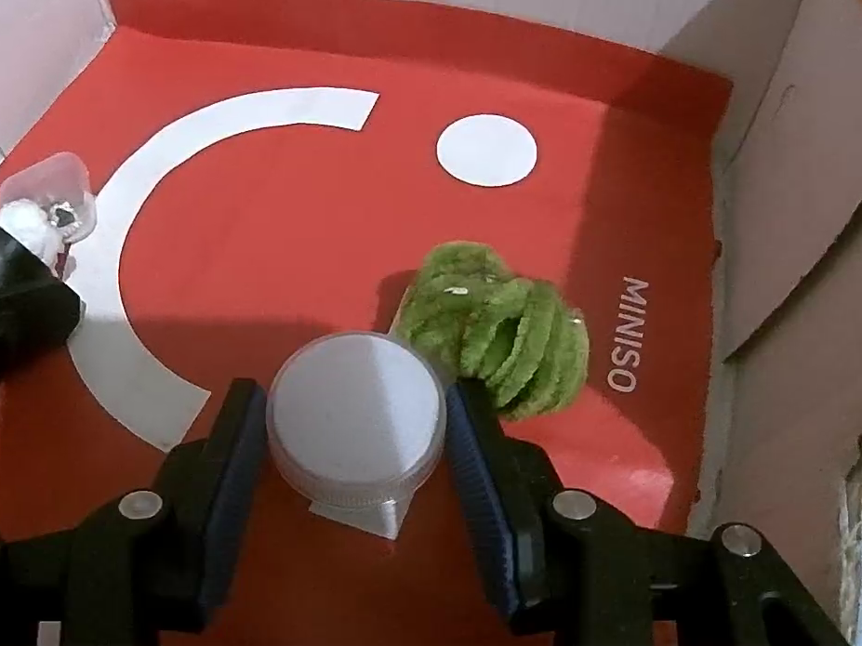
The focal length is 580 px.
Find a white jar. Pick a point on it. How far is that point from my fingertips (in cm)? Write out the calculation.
Where the fingertips would meet: at (355, 408), depth ≈ 12.9 cm
White jar: at (356, 415), depth ≈ 11.7 cm
Ahead = object depth − fingertip depth = 11.7 − 12.9 = -1.2 cm
Right of the fingertips ≈ 0.0 cm
Down from the fingertips ≈ -0.2 cm
Straight-line distance = √(ahead² + right² + down²) = √((-1.2)² + 0.0² + (-0.2)²) = 1.2 cm
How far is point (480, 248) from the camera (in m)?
0.129
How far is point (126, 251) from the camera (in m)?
0.169
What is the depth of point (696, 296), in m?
0.139
